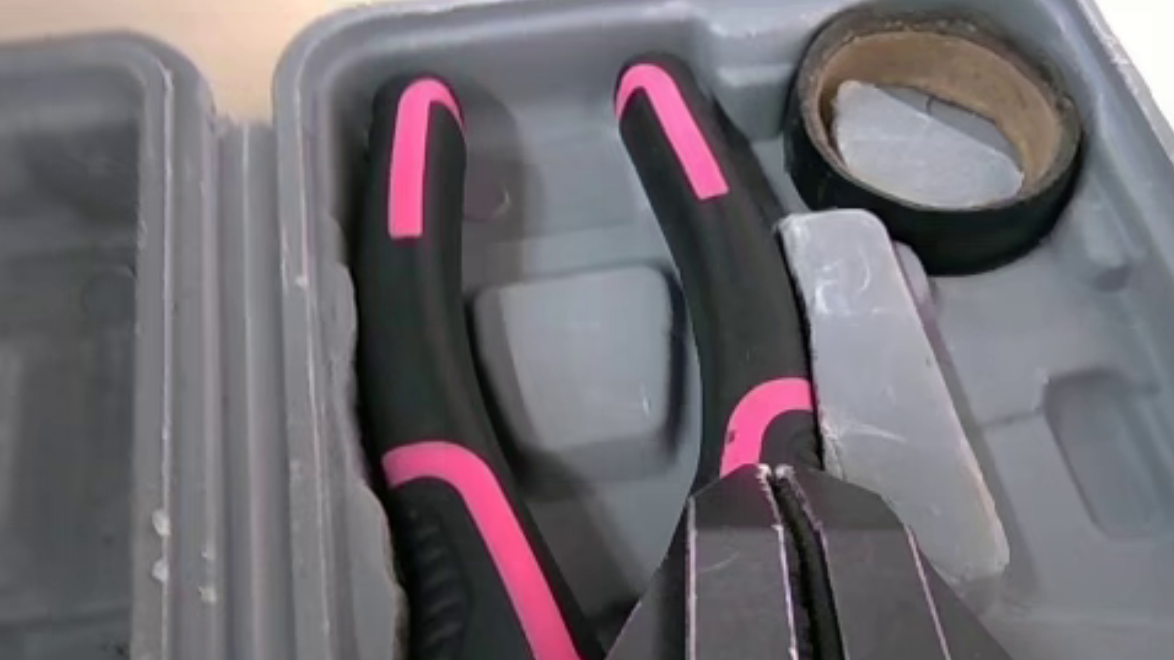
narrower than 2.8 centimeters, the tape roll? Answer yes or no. no
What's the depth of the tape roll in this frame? about 13.2 centimeters
